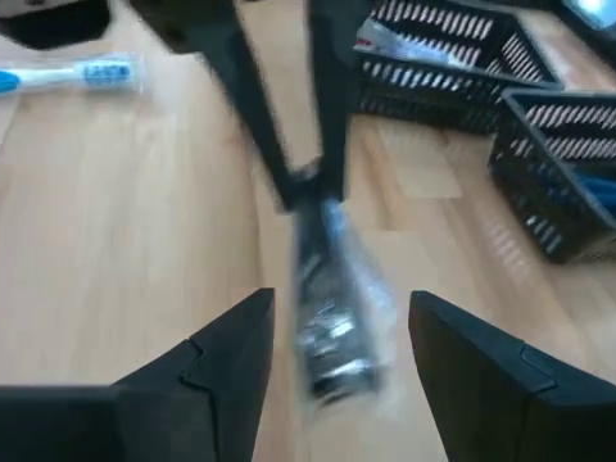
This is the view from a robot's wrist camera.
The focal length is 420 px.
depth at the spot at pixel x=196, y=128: 26.4 cm
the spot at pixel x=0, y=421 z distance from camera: 3.4 cm
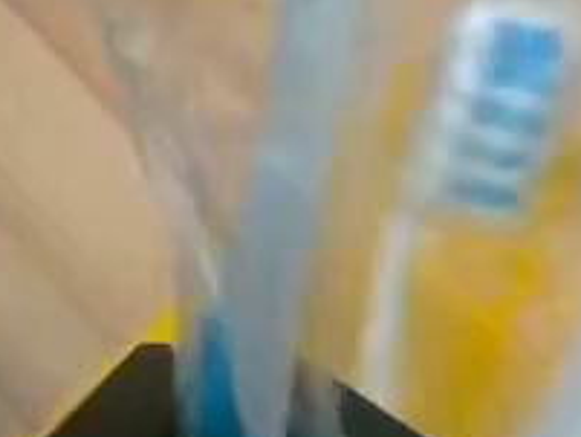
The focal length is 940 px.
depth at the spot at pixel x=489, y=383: 14.5 cm
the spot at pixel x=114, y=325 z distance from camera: 19.1 cm
